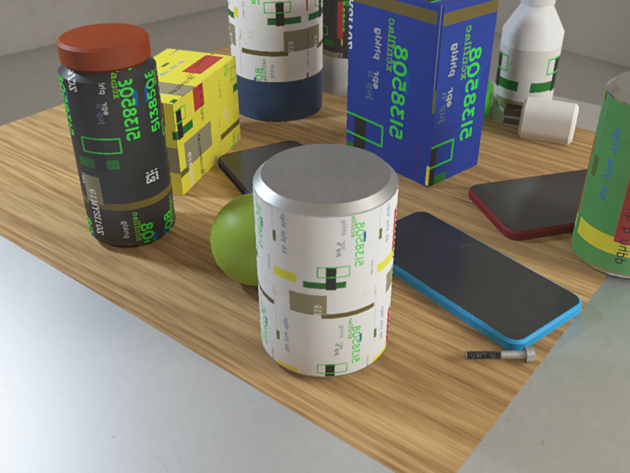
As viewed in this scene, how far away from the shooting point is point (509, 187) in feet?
1.84

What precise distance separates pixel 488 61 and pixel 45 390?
0.40m

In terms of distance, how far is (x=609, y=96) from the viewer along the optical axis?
434mm

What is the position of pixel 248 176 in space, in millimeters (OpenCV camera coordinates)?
(-53, -48, 579)

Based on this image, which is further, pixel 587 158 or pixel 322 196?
pixel 587 158

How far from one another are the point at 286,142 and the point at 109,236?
0.20m

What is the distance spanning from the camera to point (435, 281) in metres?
0.46

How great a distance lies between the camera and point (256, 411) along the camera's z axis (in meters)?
0.38

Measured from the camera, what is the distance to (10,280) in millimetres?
474

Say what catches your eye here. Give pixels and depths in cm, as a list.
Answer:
- can (324, 257): 34.8 cm
- charger (544, 119): 63.2 cm

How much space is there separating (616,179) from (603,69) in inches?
127.61

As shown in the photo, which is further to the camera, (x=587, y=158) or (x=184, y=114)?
(x=587, y=158)

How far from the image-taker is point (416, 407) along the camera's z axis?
37.7cm

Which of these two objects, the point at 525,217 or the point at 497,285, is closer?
the point at 497,285

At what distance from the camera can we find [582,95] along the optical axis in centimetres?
309.9

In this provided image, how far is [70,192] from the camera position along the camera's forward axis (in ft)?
1.88

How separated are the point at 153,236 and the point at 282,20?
0.818ft

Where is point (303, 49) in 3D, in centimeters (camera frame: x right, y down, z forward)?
(-1.0, -17.1, 66.0)
